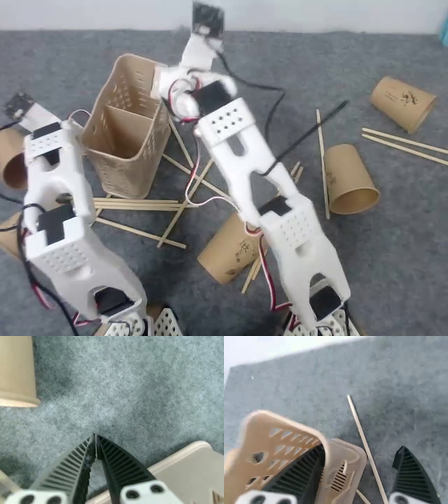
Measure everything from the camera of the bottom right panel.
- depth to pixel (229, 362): 18 in
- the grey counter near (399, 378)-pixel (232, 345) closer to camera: the grey counter near (399, 378)
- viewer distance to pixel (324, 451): 5 in
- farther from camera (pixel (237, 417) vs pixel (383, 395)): pixel (237, 417)
